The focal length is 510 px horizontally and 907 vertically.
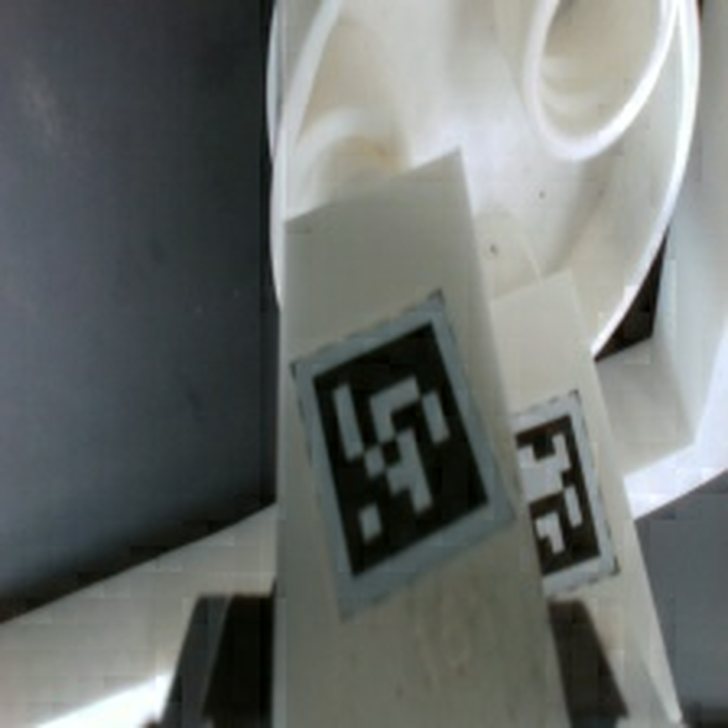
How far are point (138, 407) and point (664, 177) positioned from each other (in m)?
0.173

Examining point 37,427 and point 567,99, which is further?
point 37,427

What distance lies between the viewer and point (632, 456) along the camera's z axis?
18.7 cm

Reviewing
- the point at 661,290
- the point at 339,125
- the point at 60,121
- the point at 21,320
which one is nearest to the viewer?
the point at 339,125

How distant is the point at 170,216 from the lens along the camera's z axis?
15.0 cm

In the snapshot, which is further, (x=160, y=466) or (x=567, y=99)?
(x=160, y=466)

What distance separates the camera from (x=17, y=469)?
183mm

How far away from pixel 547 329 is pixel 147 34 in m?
0.105

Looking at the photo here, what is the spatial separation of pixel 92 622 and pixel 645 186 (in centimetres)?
22.1

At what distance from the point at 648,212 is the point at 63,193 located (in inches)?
6.60

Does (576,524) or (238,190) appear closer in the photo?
(576,524)

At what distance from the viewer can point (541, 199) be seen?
161 mm

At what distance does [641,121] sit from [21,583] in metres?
0.247

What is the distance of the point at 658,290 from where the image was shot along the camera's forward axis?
7.52 inches

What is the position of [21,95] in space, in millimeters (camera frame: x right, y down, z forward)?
(-88, -37, 129)

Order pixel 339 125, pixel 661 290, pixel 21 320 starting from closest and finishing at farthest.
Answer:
pixel 339 125 < pixel 21 320 < pixel 661 290

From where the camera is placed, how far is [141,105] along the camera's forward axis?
13.5 cm

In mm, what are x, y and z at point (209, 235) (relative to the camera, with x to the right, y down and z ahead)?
(-48, -21, 155)

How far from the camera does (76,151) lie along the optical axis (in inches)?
5.42

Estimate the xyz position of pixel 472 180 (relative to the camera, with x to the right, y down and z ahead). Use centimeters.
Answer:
(3.1, -3.0, 15.5)

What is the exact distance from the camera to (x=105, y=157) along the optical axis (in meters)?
0.140

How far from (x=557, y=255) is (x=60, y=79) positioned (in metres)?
0.148

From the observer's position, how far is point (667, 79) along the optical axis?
13.8 centimetres
